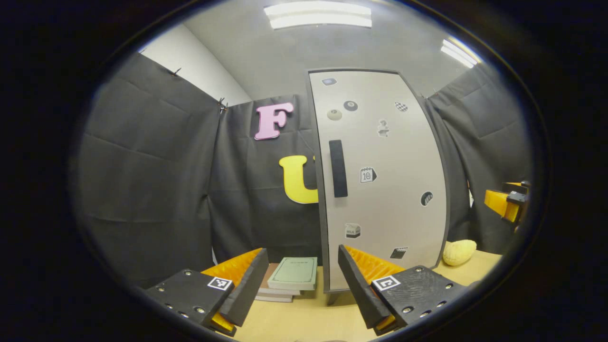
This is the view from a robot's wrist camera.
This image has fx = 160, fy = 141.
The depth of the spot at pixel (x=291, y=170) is 918 millimetres.
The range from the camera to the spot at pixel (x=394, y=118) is 386 millimetres.
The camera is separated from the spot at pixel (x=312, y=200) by 851 millimetres.
